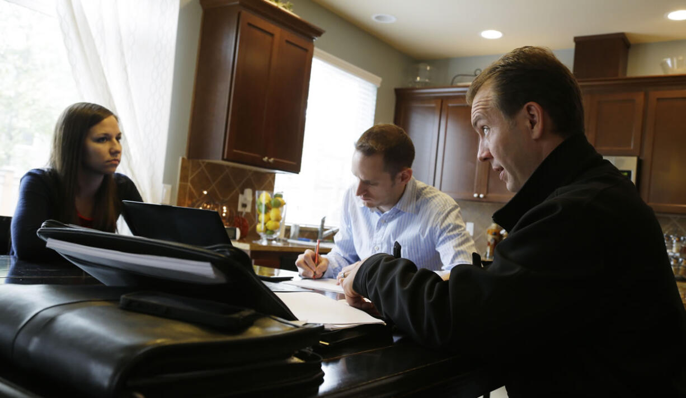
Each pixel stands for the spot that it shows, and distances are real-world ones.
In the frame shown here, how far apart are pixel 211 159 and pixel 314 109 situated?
136cm

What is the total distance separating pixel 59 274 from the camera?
1281 millimetres

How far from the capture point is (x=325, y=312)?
1.01 meters

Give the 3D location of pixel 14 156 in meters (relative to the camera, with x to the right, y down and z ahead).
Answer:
(-1.73, -0.22, 2.91)

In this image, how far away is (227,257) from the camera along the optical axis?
22.4 inches

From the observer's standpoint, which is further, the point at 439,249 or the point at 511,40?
the point at 511,40

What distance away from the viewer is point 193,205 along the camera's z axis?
3762mm

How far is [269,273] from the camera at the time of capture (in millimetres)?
1708

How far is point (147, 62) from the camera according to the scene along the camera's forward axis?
11.2ft

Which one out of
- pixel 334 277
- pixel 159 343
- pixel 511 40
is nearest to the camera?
pixel 159 343

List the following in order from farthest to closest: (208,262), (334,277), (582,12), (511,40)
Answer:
1. (511,40)
2. (582,12)
3. (334,277)
4. (208,262)

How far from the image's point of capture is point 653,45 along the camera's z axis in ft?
16.2

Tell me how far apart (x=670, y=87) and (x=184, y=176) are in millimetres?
3922

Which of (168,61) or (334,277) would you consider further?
(168,61)

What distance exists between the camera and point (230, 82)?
11.8 ft

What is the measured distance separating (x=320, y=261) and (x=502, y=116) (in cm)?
87

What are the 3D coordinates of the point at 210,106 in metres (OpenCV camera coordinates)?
(-0.88, -0.61, 3.67)

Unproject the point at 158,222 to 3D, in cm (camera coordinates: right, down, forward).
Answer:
(-37, 5, 111)

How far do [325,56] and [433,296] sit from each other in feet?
13.5

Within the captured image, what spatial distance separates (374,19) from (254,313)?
469cm

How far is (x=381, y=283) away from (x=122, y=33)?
2873 millimetres

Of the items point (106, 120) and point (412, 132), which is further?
point (412, 132)

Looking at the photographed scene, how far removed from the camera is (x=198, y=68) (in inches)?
148
